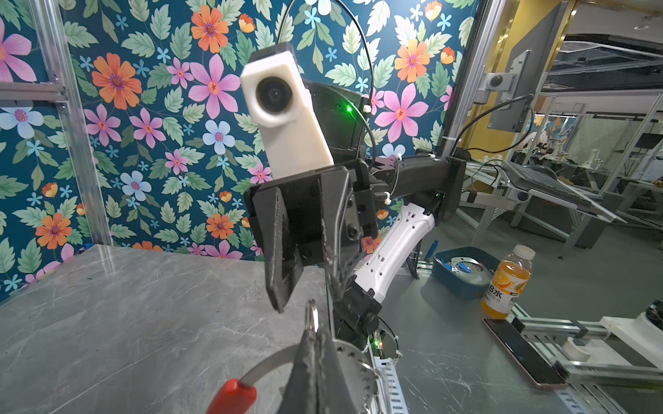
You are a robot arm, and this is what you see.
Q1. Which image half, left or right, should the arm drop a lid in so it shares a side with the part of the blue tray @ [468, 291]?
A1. right

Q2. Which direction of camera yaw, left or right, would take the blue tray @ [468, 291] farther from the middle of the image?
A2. left

